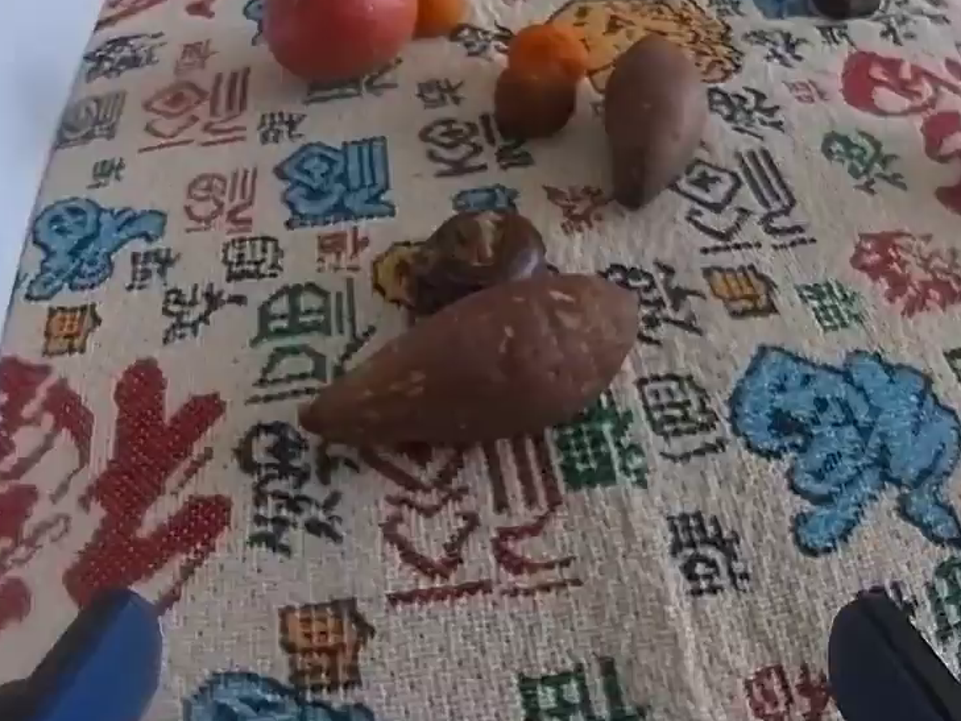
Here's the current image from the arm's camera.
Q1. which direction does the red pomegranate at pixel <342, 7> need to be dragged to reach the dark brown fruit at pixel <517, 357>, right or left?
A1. right

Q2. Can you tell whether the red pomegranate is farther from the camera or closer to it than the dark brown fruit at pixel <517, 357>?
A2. farther

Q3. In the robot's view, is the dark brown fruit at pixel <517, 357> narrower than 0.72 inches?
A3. nope

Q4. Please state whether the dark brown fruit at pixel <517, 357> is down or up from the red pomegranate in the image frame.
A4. down

